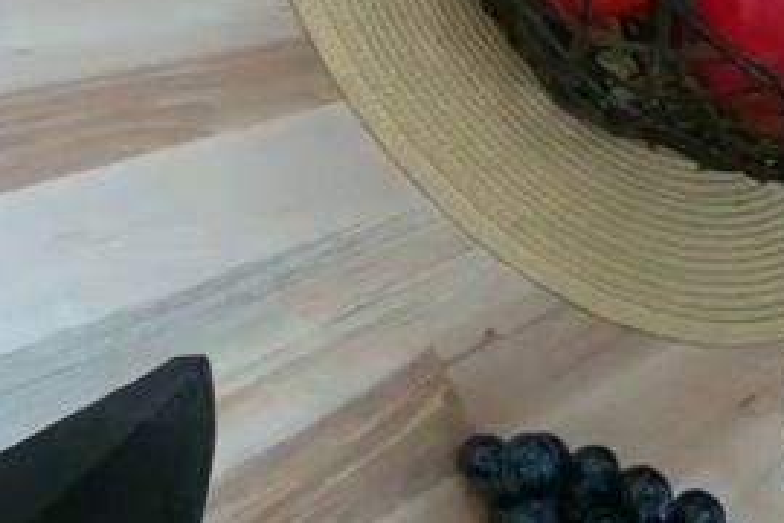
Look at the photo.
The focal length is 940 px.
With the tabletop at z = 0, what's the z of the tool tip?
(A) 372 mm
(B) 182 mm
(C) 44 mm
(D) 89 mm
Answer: (B)
